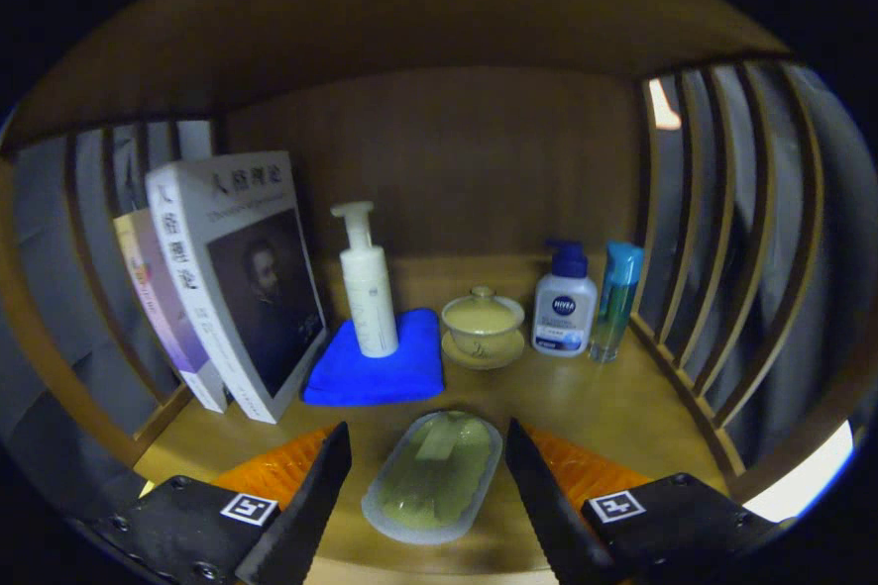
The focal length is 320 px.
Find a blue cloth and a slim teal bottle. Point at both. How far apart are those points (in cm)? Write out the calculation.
Blue cloth: at (357, 380), depth ≈ 28.6 cm
Slim teal bottle: at (625, 254), depth ≈ 24.8 cm
Difference across the image ≈ 27.3 cm
Depth difference = 28.6 - 24.8 = 3.8 cm
Total distance = √(difference across the image² + depth difference²) = √(27.3² + 3.8²) = 27.6 cm
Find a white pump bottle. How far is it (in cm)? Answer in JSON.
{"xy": [366, 274], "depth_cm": 29.3}
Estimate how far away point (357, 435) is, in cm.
25.0
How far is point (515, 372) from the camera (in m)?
0.310
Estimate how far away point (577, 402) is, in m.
0.261
